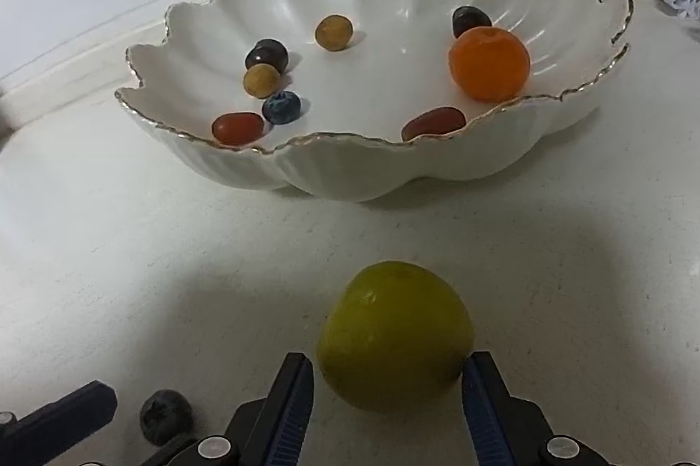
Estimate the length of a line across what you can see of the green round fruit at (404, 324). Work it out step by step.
True span ≈ 4.5 cm
Opposite edges: (362, 408), (431, 272)
Span in pixels = √((431 − 362)² + (408 − 272)²) = 153 px
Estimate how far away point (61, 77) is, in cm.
33.7
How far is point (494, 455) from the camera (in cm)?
8.6
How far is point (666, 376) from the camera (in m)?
0.14
